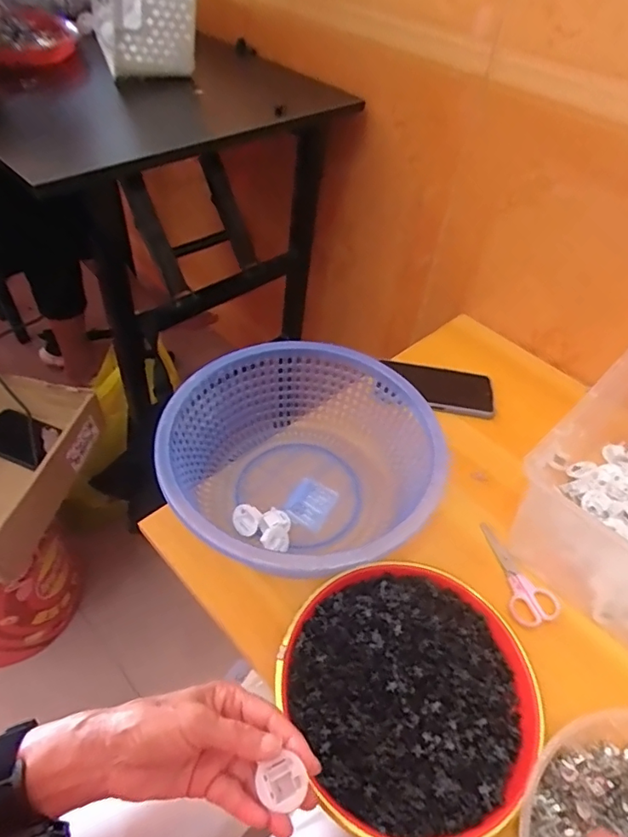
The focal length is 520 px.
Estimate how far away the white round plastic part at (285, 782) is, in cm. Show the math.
Edge pixels: (285, 750), (285, 814)
Actual size ≈ 4.0 cm
Size in the image = 814 - 750 = 64 px
Distance = focal length · actual size / size in the image = 520 · 4.0 / 64 = 32.5 cm
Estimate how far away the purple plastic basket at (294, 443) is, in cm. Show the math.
Edge pixels: (153, 459), (448, 459)
Actual size ≈ 31.2 cm
Size in the image = 448 - 153 = 295 px
Distance = focal length · actual size / size in the image = 520 · 31.2 / 295 = 55.0 cm
